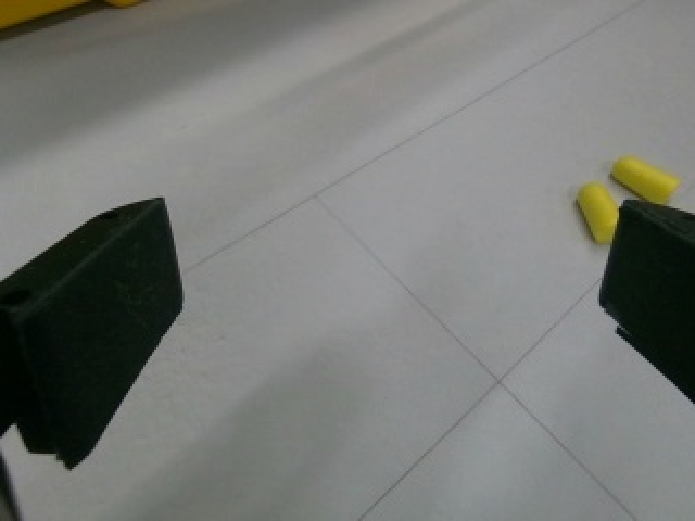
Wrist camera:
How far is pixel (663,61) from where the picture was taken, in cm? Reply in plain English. Measured from the camera, pixel (663,61) is 24.3 centimeters away.
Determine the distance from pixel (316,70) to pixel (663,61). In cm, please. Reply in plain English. Taking depth into account, pixel (316,70) and pixel (663,61) are 18.4 centimeters apart.
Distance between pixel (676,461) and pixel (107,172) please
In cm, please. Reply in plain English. Pixel (676,461) and pixel (107,172) are 21.3 centimeters apart.
